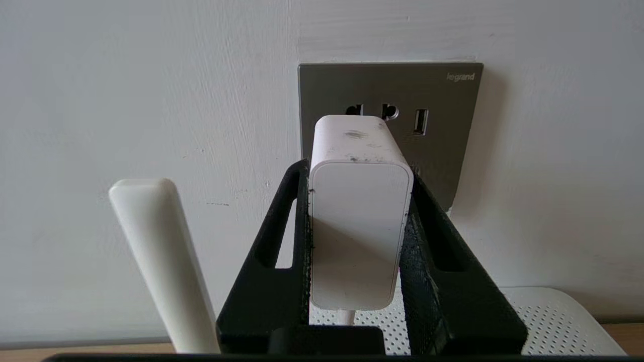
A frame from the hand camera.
Input: Find which of pixel (63, 293) and pixel (596, 104) lies farther from the camera.
Output: Pixel (63, 293)
Input: For pixel (342, 260) and pixel (415, 52), whose distance to the camera is larger?
Output: Pixel (415, 52)
Input: I'd like the distance from the camera to pixel (394, 237). Use millimetres.
Output: 104 mm
Input: Check whether the distance from the camera to pixel (89, 130) exceeds 100 mm. (Y/N)
Output: Y
Input: Work out how far pixel (619, 19) is from the camera's viewpoint. Use millimetres.
Output: 145 mm
Input: Find the real distance, not the image one, between pixel (415, 52) and pixel (619, 19). Use millimetres.
Output: 91 mm
